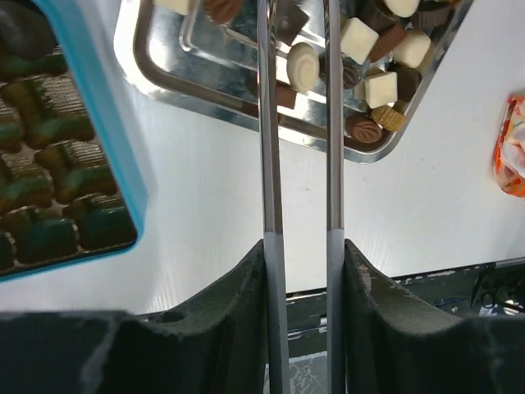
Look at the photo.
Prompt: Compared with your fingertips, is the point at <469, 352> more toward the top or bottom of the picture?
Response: bottom

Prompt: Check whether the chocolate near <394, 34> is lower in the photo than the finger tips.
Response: no

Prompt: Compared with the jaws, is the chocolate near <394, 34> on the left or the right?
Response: right

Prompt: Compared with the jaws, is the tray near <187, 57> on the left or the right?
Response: left

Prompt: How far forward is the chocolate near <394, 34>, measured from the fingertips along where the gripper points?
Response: approximately 0.206 metres

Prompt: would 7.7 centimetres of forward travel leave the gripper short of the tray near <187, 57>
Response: yes

